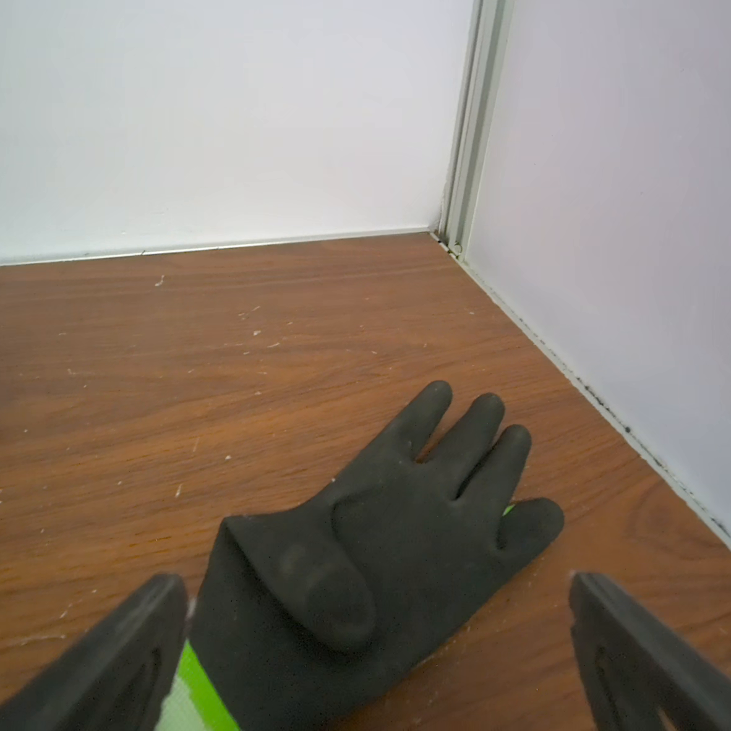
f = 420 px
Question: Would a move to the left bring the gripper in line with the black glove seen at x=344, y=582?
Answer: Yes.

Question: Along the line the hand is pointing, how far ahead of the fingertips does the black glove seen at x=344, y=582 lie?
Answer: Approx. 5.4 cm.

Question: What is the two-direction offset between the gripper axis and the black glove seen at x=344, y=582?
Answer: Left 1.3 cm / down 6.4 cm.

